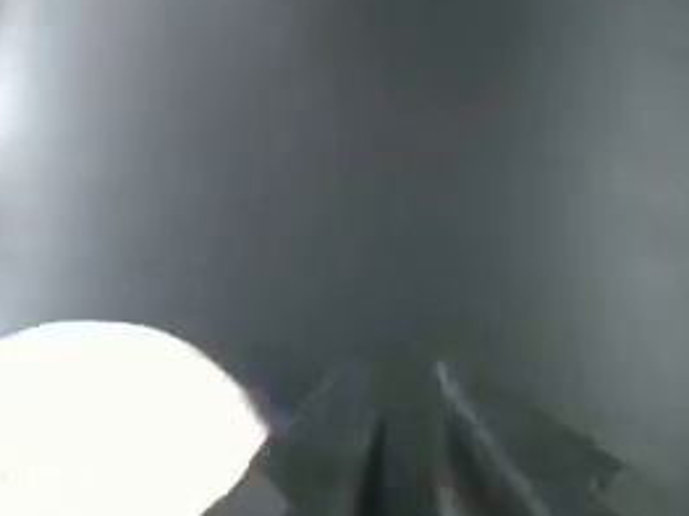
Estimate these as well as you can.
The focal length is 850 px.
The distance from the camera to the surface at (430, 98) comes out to 19.2 cm.
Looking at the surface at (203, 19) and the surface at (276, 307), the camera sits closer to the surface at (276, 307).
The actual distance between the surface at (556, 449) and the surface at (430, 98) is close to 12.6 cm.
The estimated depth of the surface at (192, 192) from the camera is 20.9 cm.
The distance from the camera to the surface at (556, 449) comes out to 7.8 cm.
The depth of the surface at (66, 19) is 24.6 cm.
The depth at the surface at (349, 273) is 18.6 cm.
